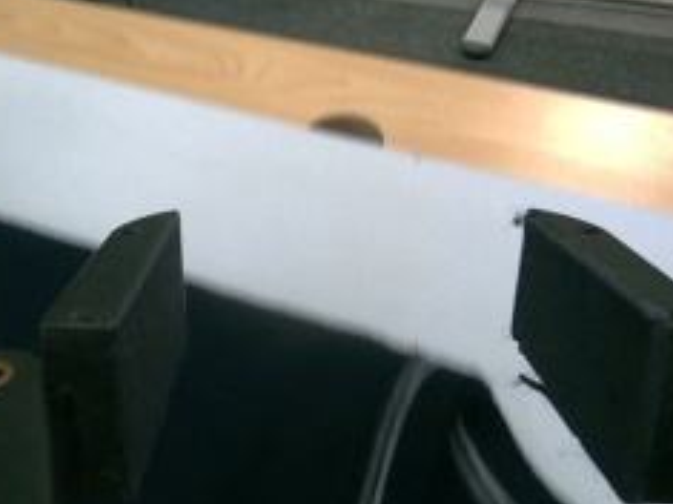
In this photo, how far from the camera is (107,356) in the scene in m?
0.07

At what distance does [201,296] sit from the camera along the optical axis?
27.6 centimetres

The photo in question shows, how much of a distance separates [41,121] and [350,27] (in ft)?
4.12

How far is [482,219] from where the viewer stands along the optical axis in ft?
1.00

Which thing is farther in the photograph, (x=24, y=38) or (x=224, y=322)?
(x=24, y=38)

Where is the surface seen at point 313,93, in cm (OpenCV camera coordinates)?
(-1.5, -10.4, 40.0)

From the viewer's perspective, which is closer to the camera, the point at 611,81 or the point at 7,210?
the point at 7,210

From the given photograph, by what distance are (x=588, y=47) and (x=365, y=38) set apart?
1.662ft

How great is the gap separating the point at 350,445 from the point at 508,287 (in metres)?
0.10

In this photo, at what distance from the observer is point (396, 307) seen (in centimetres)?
27.7

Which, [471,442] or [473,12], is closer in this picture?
[471,442]

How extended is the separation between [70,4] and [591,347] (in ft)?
1.71

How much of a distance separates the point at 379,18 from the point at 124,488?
158.1 centimetres

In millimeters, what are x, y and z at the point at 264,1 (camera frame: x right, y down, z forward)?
(-189, -662, 1600)

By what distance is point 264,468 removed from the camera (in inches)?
8.73

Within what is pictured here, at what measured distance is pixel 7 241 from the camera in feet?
0.96

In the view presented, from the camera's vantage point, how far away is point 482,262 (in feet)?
0.95

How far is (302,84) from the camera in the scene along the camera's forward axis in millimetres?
406

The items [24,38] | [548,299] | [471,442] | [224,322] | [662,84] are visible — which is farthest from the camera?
[662,84]

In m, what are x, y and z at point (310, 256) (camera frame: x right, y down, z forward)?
(-0.013, 0.002, 0.296)

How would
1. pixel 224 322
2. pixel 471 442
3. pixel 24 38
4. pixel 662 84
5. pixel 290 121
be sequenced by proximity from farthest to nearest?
pixel 662 84
pixel 24 38
pixel 290 121
pixel 224 322
pixel 471 442

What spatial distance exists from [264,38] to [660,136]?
26.2 centimetres

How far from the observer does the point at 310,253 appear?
29.7 cm
